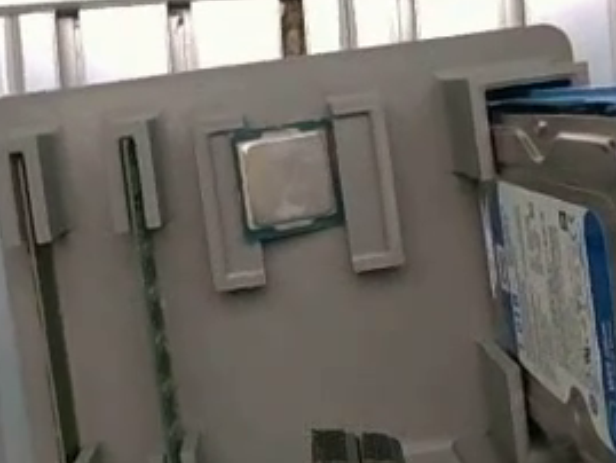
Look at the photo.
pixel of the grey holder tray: <324, 349>
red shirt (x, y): Not in this picture.
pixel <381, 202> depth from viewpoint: 30.8cm.
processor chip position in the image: <285, 177>
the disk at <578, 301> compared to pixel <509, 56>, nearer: The disk at <578, 301>.
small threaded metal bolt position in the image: No small threaded metal bolt visible.
